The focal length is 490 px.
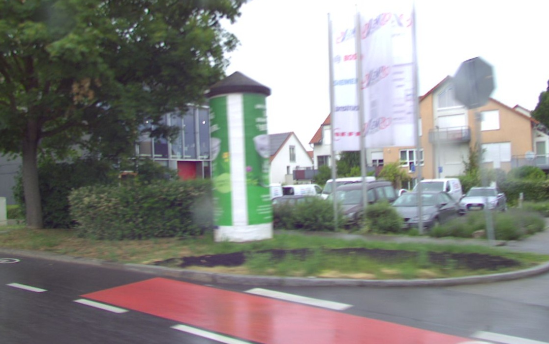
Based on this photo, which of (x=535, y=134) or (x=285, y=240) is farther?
(x=535, y=134)

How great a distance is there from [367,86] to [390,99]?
103 cm

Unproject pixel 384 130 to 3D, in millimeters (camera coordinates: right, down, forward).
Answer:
(3076, -1120, 13809)

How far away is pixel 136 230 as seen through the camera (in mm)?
10856

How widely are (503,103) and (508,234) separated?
3335cm

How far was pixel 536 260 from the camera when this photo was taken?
8.23 m

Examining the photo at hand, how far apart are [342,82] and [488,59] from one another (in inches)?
250

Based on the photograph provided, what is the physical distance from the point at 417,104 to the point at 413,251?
728 cm

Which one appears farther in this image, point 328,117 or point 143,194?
point 328,117

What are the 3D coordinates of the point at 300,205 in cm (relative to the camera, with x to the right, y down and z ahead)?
(81, 103, 1535)

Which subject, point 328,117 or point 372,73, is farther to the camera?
point 328,117

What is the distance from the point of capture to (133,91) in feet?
34.0

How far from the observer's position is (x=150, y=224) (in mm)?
10996

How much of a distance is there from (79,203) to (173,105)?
137 inches

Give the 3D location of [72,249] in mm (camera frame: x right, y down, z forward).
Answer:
(-4223, 1574, 10100)

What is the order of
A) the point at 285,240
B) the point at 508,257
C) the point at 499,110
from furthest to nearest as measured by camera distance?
the point at 499,110 > the point at 285,240 > the point at 508,257

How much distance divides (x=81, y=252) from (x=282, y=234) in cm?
407

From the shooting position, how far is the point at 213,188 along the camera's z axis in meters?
9.89

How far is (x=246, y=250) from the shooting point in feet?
29.3

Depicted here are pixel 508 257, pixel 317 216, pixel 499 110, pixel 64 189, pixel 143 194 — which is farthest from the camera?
pixel 499 110

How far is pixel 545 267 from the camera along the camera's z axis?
790 cm

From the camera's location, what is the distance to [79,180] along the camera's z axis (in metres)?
13.8

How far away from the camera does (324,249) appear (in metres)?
8.45
